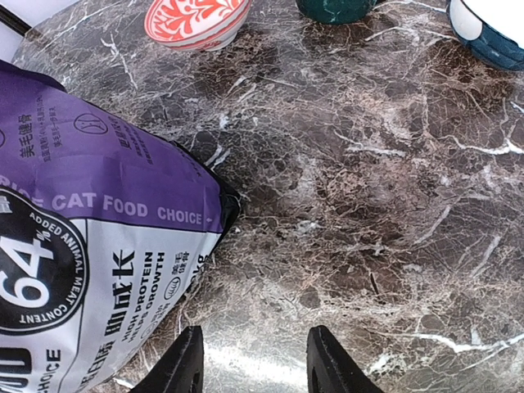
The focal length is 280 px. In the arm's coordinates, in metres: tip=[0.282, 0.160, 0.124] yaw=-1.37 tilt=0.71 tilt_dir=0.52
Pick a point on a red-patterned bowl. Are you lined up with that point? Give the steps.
Red-patterned bowl: pixel (184, 24)
Where the gripper would land if it went straight down: (296, 298)
Error right in the image ≈ -0.106 m
Error up in the image ≈ 0.277 m
Image right, in the arm's axes = (cos(yaw), sin(yaw)) = (cos(-1.37), sin(-1.37)) = (0.199, -0.980)
Image up, in the arm's axes = (-sin(yaw), cos(yaw)) = (0.980, 0.199)
Move = error right × image right + error up × image up = -0.106 × (0.199, -0.980) + 0.277 × (0.980, 0.199) = (0.250, 0.159) m
Target = tip + move = (0.282, 0.160) + (0.250, 0.159) = (0.532, 0.319) m
Length of the move = √(0.250² + 0.159²) = 0.296 m
Lined up (within 0.02 m)? 0.296 ≥ 0.02, so no
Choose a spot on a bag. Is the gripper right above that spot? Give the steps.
Bag: pixel (113, 217)
Where the gripper would land if it went straight down: (296, 298)
Error right in the image ≈ -0.060 m
Error up in the image ≈ 0.046 m
Image right, in the arm's axes = (cos(yaw), sin(yaw)) = (cos(-1.37), sin(-1.37)) = (0.199, -0.980)
Image up, in the arm's axes = (-sin(yaw), cos(yaw)) = (0.980, 0.199)
Move = error right × image right + error up × image up = -0.060 × (0.199, -0.980) + 0.046 × (0.980, 0.199) = (0.033, 0.068) m
Target = tip + move = (0.282, 0.160) + (0.033, 0.068) = (0.315, 0.228) m
Length of the move = √(0.033² + 0.068²) = 0.076 m
Lined up (within 0.02 m)? 0.076 ≥ 0.02, so no
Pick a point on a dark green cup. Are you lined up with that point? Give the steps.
Dark green cup: pixel (324, 11)
Where the gripper would land if it went straight down: (296, 298)
Error right in the image ≈ 0.045 m
Error up in the image ≈ 0.251 m
Image right, in the arm's axes = (cos(yaw), sin(yaw)) = (cos(-1.37), sin(-1.37)) = (0.199, -0.980)
Image up, in the arm's axes = (-sin(yaw), cos(yaw)) = (0.980, 0.199)
Move = error right × image right + error up × image up = 0.045 × (0.199, -0.980) + 0.251 × (0.980, 0.199) = (0.255, 0.006) m
Target = tip + move = (0.282, 0.160) + (0.255, 0.006) = (0.537, 0.166) m
Length of the move = √(0.255² + 0.006²) = 0.255 m
Lined up (within 0.02 m)? 0.255 ≥ 0.02, so no
